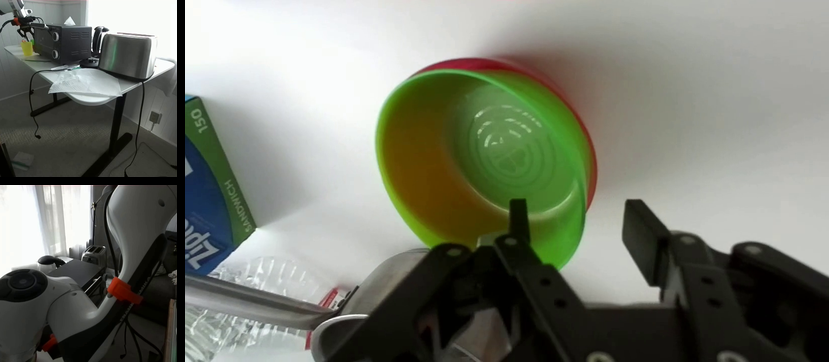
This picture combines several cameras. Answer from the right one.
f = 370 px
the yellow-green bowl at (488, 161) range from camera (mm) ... 236
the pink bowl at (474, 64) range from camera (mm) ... 176
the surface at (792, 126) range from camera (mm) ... 195
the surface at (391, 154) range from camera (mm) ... 208
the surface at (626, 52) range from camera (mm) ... 193
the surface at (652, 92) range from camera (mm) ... 201
